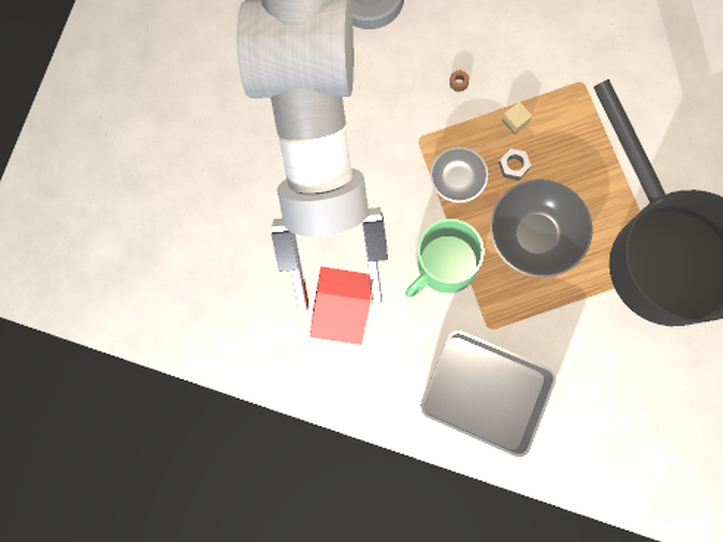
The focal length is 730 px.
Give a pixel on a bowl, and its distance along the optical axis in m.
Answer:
(541,228), 1.040 m

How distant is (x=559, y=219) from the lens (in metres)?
1.039

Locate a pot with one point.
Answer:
(681,244)

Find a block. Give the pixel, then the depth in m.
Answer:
(341, 306), 0.700 m

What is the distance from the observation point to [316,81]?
584 millimetres

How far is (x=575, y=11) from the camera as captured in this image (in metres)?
1.094

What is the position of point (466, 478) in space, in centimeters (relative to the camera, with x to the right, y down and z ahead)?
(23.4, 46.1, 165.2)

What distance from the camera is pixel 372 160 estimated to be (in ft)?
3.545

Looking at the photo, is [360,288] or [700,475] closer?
[360,288]

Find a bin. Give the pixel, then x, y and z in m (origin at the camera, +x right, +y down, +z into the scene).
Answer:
(488, 392), at (0.174, 0.167, 1.011)

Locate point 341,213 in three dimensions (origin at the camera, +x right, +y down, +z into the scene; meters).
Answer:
(-0.017, -0.050, 0.642)

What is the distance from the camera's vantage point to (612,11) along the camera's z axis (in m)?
1.089

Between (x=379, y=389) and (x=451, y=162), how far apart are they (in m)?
0.344

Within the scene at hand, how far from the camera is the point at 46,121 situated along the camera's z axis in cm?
113.3

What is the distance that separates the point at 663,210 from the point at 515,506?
85.9 centimetres

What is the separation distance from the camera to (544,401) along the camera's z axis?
93.9cm

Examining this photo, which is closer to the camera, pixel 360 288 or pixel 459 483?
pixel 360 288

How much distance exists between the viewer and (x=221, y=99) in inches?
43.93

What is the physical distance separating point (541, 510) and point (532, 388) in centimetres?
73.9

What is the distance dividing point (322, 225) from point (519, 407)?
49.4 cm
